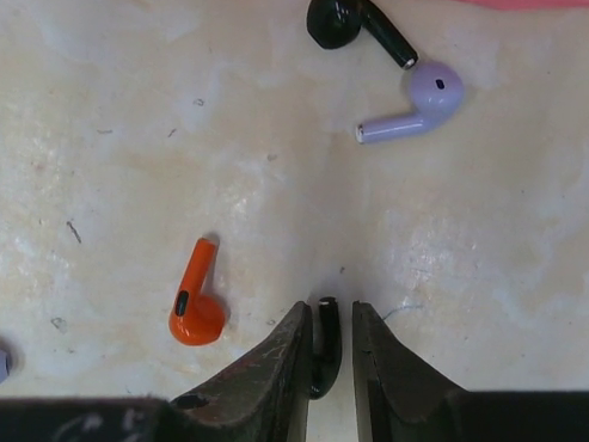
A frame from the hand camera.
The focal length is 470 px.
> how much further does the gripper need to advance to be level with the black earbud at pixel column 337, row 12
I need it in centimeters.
about 4.8 cm
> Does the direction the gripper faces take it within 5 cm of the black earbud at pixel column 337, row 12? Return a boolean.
false
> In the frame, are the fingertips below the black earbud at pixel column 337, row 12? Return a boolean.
true
